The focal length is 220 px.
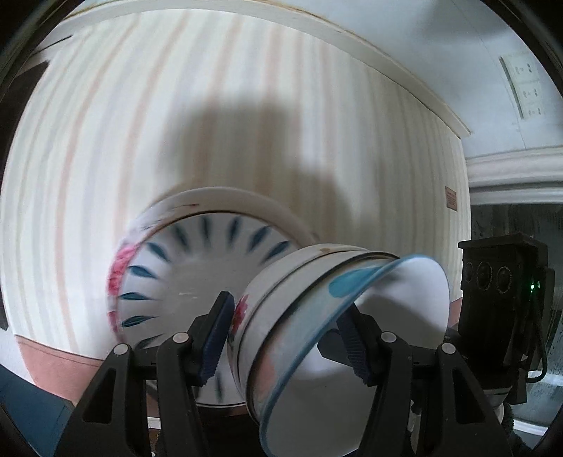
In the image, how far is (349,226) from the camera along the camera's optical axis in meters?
0.258

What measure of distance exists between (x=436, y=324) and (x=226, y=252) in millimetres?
171

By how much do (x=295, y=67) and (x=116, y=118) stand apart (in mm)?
230

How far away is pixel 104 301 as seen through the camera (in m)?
0.152

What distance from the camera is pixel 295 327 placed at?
0.068m

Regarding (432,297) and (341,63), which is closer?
(432,297)

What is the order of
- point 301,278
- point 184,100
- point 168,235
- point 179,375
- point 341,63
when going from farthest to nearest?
point 341,63 → point 184,100 → point 168,235 → point 301,278 → point 179,375

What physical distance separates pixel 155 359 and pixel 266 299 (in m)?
0.054

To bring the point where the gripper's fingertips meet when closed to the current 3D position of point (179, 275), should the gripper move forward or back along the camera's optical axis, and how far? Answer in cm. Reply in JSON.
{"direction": "forward", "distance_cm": 3.7}

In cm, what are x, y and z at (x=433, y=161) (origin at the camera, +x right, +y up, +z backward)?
(31.7, 16.2, -35.0)

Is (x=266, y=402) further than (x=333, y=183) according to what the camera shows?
No

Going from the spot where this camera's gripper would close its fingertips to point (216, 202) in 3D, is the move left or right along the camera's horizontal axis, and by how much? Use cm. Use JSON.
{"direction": "left", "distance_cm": 4.9}

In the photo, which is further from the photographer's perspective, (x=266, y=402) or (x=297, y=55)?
(x=297, y=55)

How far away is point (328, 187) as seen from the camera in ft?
0.802

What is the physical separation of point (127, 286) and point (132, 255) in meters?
0.025

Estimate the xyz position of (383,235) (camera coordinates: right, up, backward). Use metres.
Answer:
(0.143, 0.005, -0.283)

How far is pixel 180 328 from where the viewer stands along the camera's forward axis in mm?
166

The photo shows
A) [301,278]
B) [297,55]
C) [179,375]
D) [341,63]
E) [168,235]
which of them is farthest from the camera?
[341,63]

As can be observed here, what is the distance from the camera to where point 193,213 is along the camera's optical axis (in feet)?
0.488

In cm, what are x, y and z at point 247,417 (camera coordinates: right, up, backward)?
(-4.6, -23.4, -20.5)

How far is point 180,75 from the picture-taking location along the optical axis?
169mm

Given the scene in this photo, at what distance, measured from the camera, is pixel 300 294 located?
0.255 feet

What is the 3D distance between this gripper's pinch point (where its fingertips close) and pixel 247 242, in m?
0.066

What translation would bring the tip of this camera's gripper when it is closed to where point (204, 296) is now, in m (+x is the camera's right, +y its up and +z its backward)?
(-0.068, -0.017, -0.047)

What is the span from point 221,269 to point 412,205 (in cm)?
31.4

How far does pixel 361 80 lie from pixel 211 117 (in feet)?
0.850

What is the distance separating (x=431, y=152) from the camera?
13.75 inches
